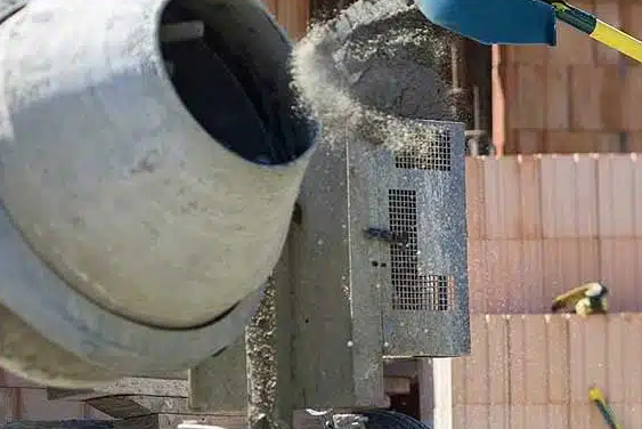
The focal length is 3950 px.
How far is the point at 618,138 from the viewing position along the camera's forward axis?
1906cm

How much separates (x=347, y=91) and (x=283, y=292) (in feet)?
1.62

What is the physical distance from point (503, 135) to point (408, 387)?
116 inches

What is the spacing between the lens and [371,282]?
923 centimetres

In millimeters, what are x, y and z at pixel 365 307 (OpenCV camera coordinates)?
(103, 215, 9156)

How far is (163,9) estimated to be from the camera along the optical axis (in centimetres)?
778

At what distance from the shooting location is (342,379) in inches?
360

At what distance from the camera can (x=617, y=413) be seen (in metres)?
14.0

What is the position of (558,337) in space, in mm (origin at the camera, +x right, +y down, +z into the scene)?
(844, 436, 14040)

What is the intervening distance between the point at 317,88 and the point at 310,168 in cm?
48

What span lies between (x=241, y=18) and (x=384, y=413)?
165 centimetres

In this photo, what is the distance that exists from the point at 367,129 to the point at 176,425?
17.6 feet

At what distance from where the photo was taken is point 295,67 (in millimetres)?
8556

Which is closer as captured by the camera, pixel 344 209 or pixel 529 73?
pixel 344 209

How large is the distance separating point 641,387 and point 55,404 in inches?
110

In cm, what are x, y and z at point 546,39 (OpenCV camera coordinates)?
(58, -45, 1016)

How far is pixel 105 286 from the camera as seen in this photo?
303 inches

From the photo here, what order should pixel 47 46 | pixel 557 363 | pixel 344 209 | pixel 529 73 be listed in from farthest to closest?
pixel 529 73, pixel 557 363, pixel 344 209, pixel 47 46

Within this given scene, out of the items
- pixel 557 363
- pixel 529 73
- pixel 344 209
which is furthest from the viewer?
pixel 529 73

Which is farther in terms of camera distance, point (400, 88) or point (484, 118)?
point (484, 118)

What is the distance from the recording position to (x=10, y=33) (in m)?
7.81

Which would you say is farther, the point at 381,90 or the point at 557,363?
the point at 557,363

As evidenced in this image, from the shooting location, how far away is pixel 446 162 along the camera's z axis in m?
9.68
